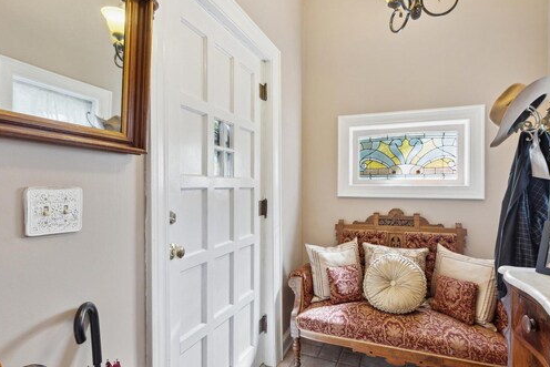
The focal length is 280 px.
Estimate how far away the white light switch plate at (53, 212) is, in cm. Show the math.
Endpoints: (23, 212), (83, 212)
Real span ≈ 15.9 cm
Span in pixels = 83 − 23 = 60 px
Distance from the camera = focal length × real span / span in pixels = 280 × 15.9 / 60 = 74.2 cm
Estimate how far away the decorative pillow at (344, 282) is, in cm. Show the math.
Endpoints: (344, 265), (344, 303)
Real span ≈ 28.2 cm
Span in pixels = 303 − 265 = 38 px
Distance from the camera = focal length × real span / span in pixels = 280 × 28.2 / 38 = 207.8 cm
